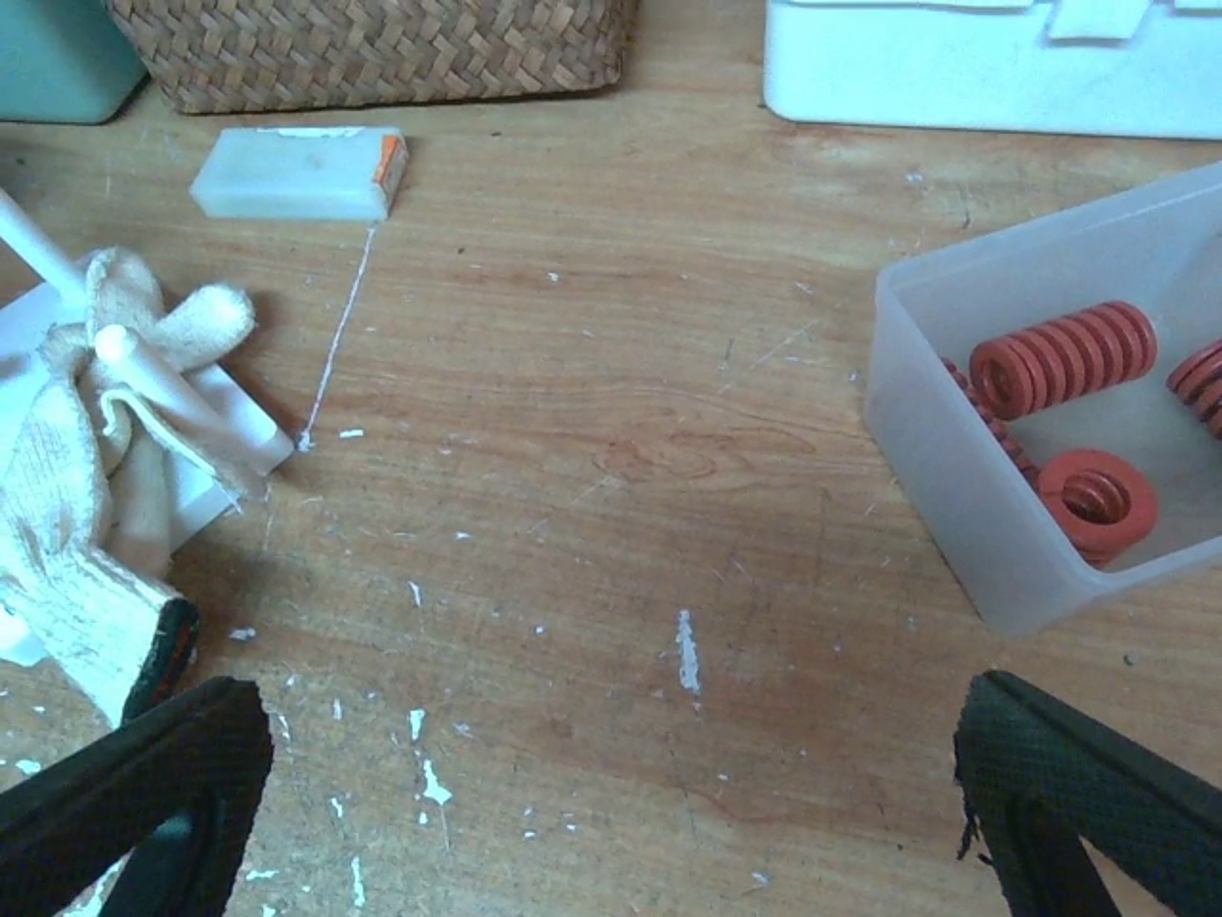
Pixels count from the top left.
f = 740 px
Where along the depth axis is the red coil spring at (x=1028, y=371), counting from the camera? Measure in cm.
Approximately 24.8 centimeters.
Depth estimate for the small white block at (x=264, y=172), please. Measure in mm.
Approximately 358 millimeters.
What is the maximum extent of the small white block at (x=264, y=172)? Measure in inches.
Approximately 3.9 inches.
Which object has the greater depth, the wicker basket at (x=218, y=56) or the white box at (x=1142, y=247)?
The wicker basket.
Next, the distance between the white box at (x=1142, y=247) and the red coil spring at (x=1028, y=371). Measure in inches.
Approximately 2.4 inches.
